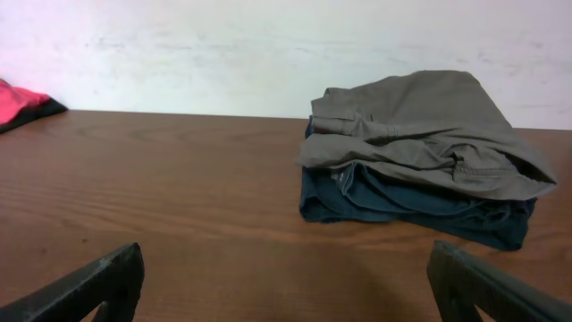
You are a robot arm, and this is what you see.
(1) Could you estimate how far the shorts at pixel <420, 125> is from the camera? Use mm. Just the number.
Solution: 323
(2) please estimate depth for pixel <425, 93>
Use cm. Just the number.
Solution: 44.7
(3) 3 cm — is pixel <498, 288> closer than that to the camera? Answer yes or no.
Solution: no
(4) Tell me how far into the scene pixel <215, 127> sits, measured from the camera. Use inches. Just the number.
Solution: 22.8
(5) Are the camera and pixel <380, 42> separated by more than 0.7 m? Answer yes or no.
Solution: no
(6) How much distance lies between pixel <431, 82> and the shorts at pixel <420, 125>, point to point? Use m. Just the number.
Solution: 0.170
